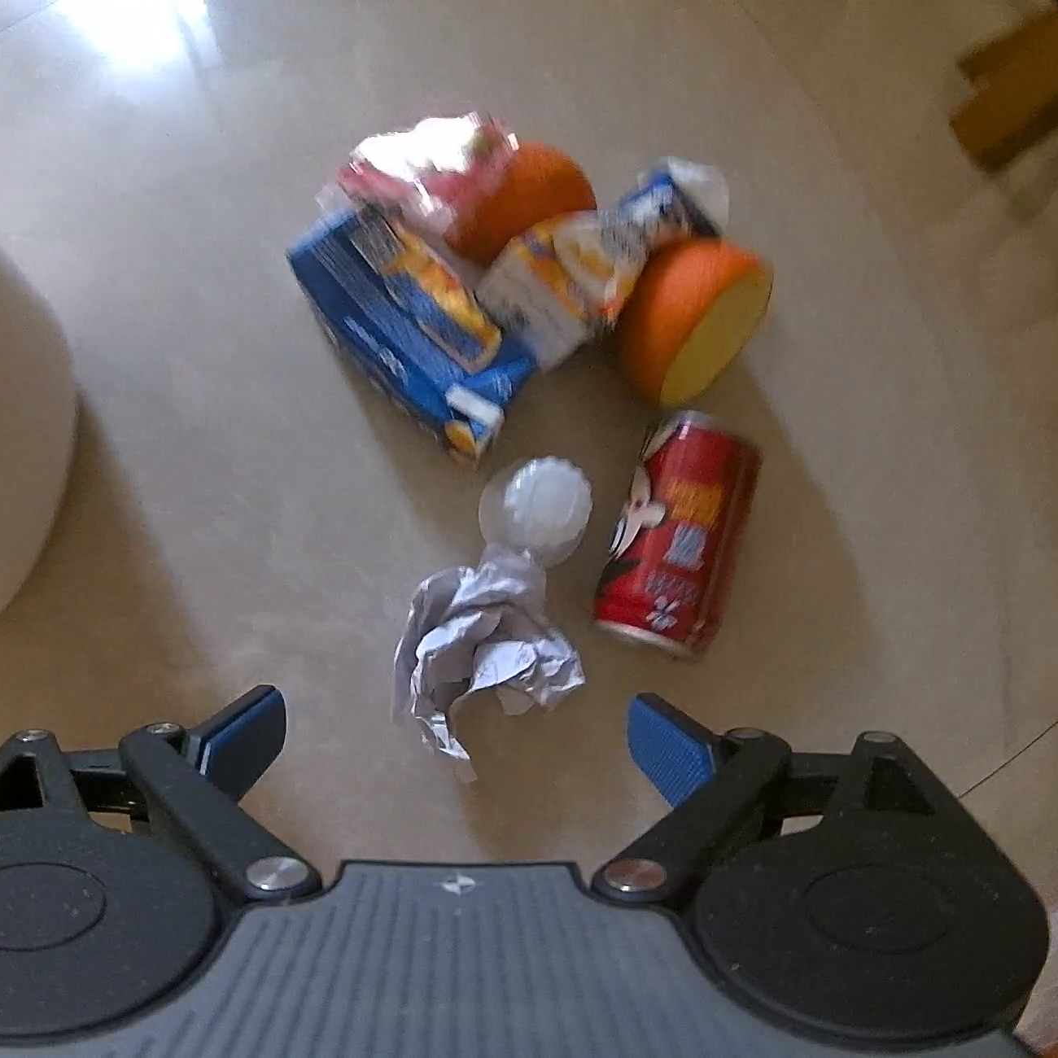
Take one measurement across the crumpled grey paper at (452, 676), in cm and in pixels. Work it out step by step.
Real size ≈ 8.0 cm
Edges: (400, 721), (544, 598)
Apparent size = √((544 − 400)² + (721 − 598)²) = 189 px
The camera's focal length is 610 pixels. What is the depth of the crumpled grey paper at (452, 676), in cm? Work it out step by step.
Depth = focal length × real size ÷ apparent size = 610 × 8.0 ÷ 189 = 25.8 cm
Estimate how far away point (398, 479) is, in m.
0.26
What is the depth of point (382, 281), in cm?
23.4
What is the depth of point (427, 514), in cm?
25.7
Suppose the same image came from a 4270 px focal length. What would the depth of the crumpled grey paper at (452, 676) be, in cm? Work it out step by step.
Depth = focal length × real size ÷ apparent size = 4270 × 8.0 ÷ 189 = 180.7 cm
